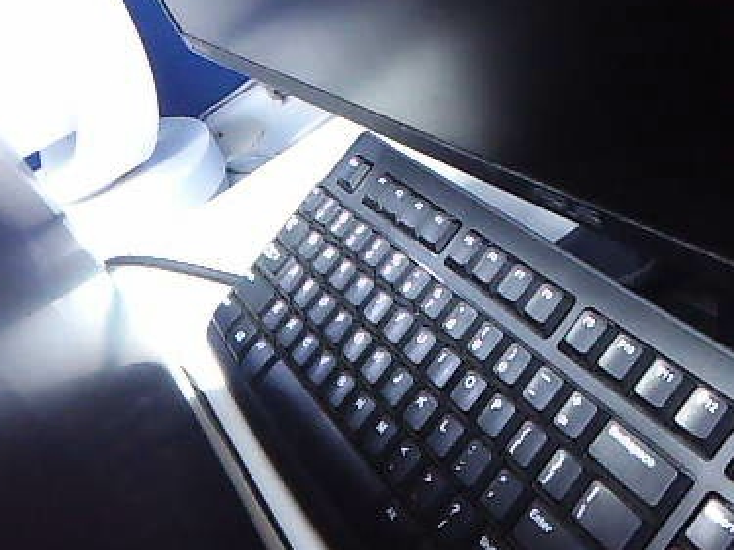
From the camera's viewpoint, the closer of the spot at pixel (558, 20) and the spot at pixel (517, 235) is the spot at pixel (558, 20).
From where the picture was taken, the spot at pixel (594, 257) is about 36.8 cm away.
Looking through the camera, the spot at pixel (314, 59) is about 34.8 cm away.
The spot at pixel (594, 257) and the spot at pixel (462, 443) are 9.5 cm apart.
Depth comparison of the spot at pixel (128, 175) and the spot at pixel (462, 443): the farther is the spot at pixel (128, 175).
